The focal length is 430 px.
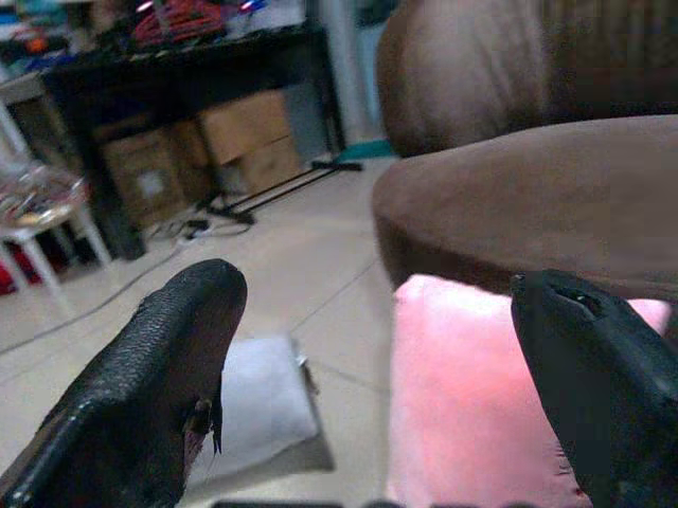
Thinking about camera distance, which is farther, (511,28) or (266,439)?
(511,28)

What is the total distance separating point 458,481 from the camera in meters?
0.438

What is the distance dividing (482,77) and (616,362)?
0.838 m

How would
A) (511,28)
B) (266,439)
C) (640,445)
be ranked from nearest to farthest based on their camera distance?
(640,445)
(266,439)
(511,28)

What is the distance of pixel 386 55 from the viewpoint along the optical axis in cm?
78.5

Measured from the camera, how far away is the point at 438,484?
457 mm

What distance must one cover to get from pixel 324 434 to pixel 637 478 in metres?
0.763

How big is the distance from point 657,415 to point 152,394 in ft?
0.233

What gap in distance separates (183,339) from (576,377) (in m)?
0.067

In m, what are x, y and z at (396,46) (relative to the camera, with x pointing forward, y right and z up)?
(0.777, 0.095, 0.378)

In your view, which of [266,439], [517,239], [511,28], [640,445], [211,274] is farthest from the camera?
[511,28]

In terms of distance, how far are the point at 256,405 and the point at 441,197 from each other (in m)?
0.434

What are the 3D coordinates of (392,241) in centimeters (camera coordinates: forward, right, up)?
(65.8, 7.4, 2.0)

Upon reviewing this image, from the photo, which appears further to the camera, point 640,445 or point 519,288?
point 519,288

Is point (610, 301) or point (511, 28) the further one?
point (511, 28)

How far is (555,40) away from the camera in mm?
792

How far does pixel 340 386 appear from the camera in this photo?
85.9 centimetres

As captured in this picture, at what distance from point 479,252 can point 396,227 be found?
0.157 metres

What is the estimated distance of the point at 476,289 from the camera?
494 millimetres

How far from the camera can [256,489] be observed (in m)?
0.697

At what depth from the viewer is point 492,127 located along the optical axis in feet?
2.712

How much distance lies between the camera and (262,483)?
27.81 inches

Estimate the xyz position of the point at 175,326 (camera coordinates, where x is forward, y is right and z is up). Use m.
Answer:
(0.069, -0.027, -0.011)
